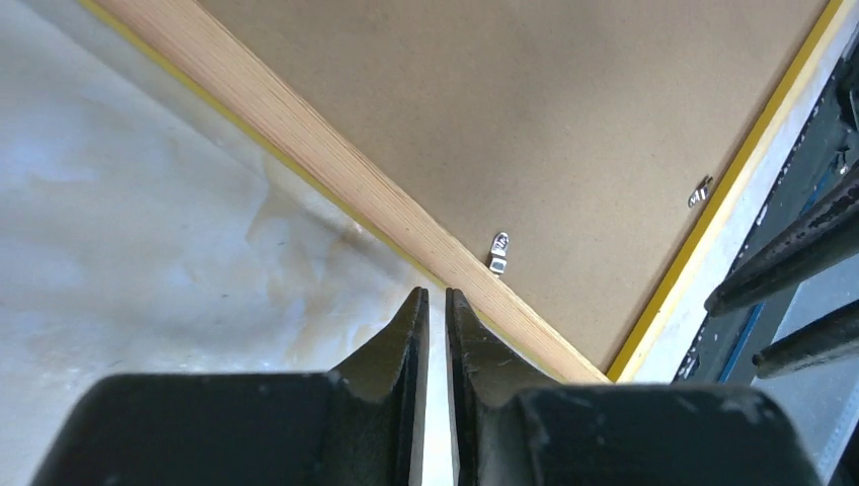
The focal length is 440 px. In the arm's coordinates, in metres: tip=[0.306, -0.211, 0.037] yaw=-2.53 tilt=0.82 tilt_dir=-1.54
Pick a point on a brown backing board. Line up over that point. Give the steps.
Brown backing board: at (547, 113)
Spot straight below the gripper: (406, 282)
Error right in the image ≈ 0.059 m
Error up in the image ≈ 0.065 m
Image right, in the arm's axes = (cos(yaw), sin(yaw)) = (cos(-2.53), sin(-2.53)) = (-0.819, -0.574)
Image up, in the arm's axes = (-sin(yaw), cos(yaw)) = (0.574, -0.819)
Move = error right × image right + error up × image up = 0.059 × (-0.819, -0.574) + 0.065 × (0.574, -0.819) = (-0.011, -0.087) m
New position = tip + move = (0.306, -0.211) + (-0.011, -0.087) = (0.295, -0.298) m
Length of the move = √((-0.011)² + (-0.087)²) = 0.088 m
Already lined up (within 0.02 m)? 0.088 ≥ 0.02, so no
